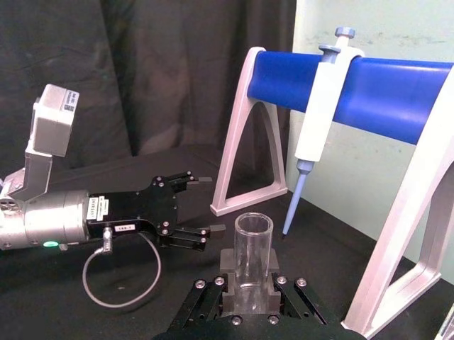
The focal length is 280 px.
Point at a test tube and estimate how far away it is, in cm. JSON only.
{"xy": [252, 226], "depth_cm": 14.4}
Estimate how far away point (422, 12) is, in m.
0.550
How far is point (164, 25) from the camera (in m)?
0.656
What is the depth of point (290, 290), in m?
0.135
